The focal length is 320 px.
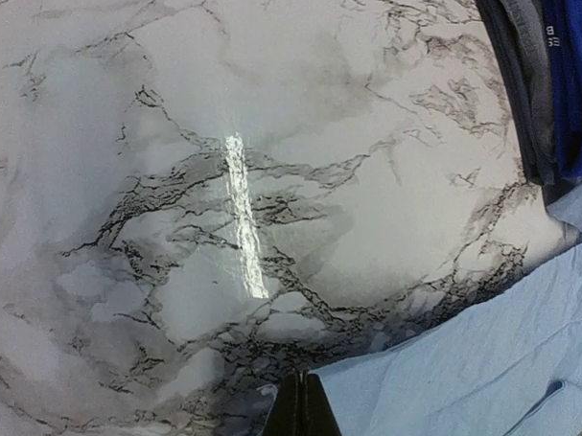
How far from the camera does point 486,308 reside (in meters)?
0.20

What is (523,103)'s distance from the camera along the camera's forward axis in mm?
205

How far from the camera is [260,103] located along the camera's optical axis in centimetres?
15.0

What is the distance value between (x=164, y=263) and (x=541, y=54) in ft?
0.96

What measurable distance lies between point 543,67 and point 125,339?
1.076 ft

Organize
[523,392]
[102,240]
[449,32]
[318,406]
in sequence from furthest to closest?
[523,392]
[449,32]
[102,240]
[318,406]

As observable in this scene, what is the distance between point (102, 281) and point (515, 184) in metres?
0.28

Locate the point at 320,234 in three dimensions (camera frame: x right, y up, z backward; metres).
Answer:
(0.015, -0.008, -0.160)

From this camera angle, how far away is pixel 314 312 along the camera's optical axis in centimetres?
15.9

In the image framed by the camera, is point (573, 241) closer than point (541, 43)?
No

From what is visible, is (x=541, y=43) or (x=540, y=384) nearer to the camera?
(x=541, y=43)

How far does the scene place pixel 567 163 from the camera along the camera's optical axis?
0.599 ft

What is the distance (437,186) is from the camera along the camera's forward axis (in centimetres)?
18.5

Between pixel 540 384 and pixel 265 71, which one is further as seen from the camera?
pixel 540 384

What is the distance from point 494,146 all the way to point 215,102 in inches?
7.79

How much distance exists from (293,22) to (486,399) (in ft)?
1.00

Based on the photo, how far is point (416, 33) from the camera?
0.600 ft

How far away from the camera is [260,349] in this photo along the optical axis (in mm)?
150

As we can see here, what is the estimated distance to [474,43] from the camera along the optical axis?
203 millimetres

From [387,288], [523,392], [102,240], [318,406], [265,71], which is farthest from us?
[523,392]

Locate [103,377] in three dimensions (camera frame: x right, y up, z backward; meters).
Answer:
(-0.091, -0.076, -0.125)

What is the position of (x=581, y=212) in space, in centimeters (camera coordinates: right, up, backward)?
(27.4, 0.6, -21.9)
